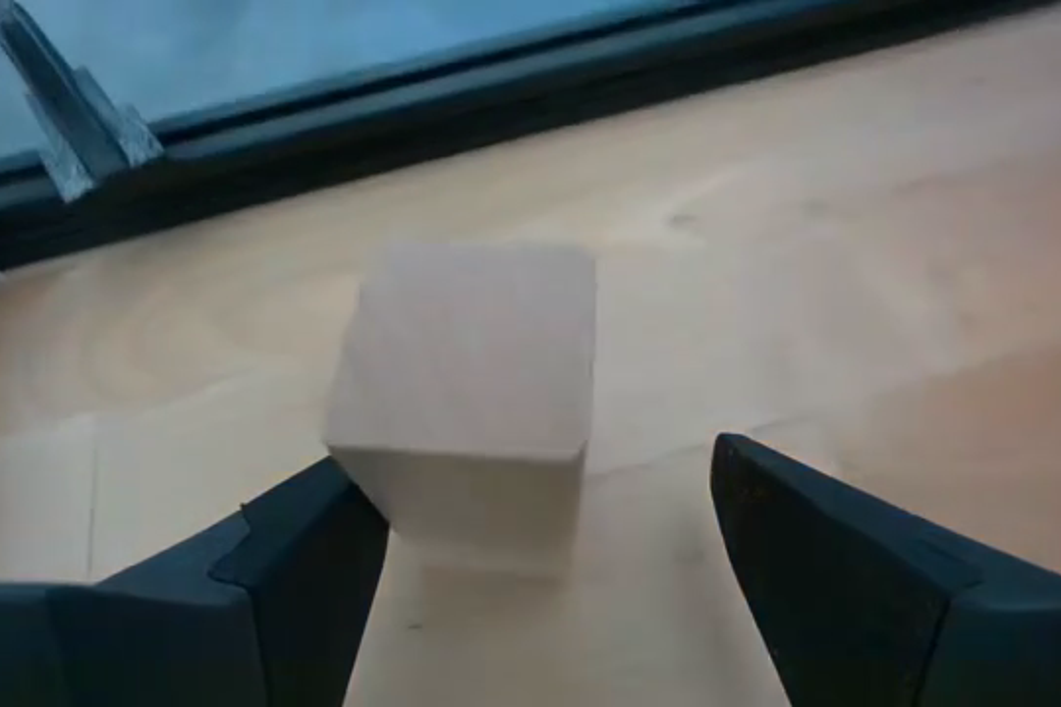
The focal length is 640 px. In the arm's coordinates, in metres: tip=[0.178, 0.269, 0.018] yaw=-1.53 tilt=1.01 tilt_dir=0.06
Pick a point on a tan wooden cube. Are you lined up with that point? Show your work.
Tan wooden cube: at (468, 401)
Where the gripper would land if lowered vertically: (549, 470)
Gap right in the image ~ -0.011 m
Gap up in the image ~ -0.012 m (as if seen from straight overhead; perspective puts the point's pixel above the landing spot)
Image right, in the arm's axes = (cos(yaw), sin(yaw)) = (cos(-1.53), sin(-1.53)) = (0.041, -0.999)
Image up, in the arm's axes = (-sin(yaw), cos(yaw)) = (0.999, 0.041)
Move = gap right * image right + gap up * image up = -0.011 * (0.041, -0.999) + (-0.012) * (0.999, 0.041) = (-0.012, 0.010) m
New position = tip + move = (0.178, 0.269) + (-0.012, 0.010) = (0.166, 0.279) m
Distance to move = sqrt((-0.012)**2 + 0.010**2) = 0.016 m
Lined up (within 0.02 m)? 0.016 < 0.02, so yes
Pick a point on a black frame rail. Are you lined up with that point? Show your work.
Black frame rail: at (448, 99)
Where the gripper would land if lowered vertically: (549, 470)
Gap right in the image ~ -0.021 m
Gap up in the image ~ 0.103 m
Image right, in the arm's axes = (cos(yaw), sin(yaw)) = (cos(-1.53), sin(-1.53)) = (0.041, -0.999)
Image up, in the arm's axes = (-sin(yaw), cos(yaw)) = (0.999, 0.041)
Move = gap right * image right + gap up * image up = -0.021 * (0.041, -0.999) + 0.103 * (0.999, 0.041) = (0.102, 0.025) m
New position = tip + move = (0.178, 0.269) + (0.102, 0.025) = (0.280, 0.294) m
Distance to move = sqrt(0.102**2 + 0.025**2) = 0.105 m
Lined up (within 0.02 m)? 0.105 >= 0.02, so no
